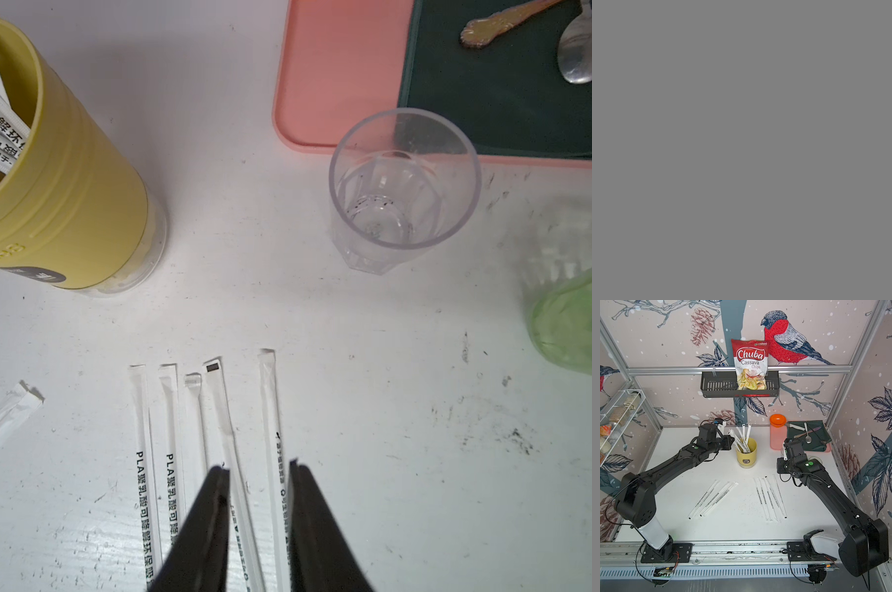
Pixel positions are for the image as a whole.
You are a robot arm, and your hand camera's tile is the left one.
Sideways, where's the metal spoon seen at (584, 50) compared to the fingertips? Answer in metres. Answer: Right: 0.268 m.
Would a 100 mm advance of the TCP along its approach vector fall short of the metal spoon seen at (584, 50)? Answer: Yes.
